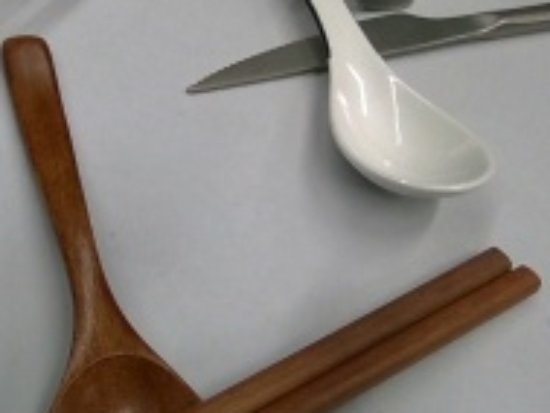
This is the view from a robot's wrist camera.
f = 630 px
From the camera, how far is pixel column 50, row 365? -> 148 millimeters.
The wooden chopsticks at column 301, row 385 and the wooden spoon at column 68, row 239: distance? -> 68 millimeters.
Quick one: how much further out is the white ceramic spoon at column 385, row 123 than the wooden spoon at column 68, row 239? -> 42 millimeters.
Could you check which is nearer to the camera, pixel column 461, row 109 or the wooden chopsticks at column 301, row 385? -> The wooden chopsticks at column 301, row 385.
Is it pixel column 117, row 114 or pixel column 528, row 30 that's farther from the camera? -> Pixel column 528, row 30.
